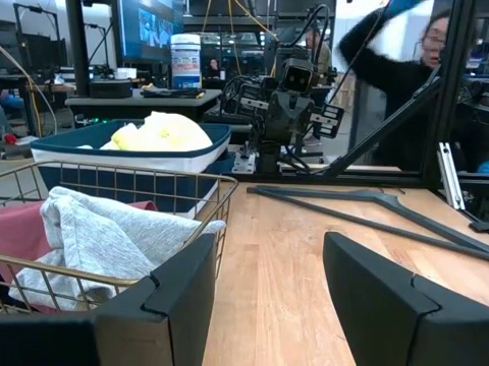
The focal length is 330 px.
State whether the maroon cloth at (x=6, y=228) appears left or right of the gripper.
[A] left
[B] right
A
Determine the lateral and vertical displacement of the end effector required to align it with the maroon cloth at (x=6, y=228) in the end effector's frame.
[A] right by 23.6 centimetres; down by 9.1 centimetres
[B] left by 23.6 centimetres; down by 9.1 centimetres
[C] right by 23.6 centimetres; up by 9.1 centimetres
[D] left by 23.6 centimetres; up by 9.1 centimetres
B
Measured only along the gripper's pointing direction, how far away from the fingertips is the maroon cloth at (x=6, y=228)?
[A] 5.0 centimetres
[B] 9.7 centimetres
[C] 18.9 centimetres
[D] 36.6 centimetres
C
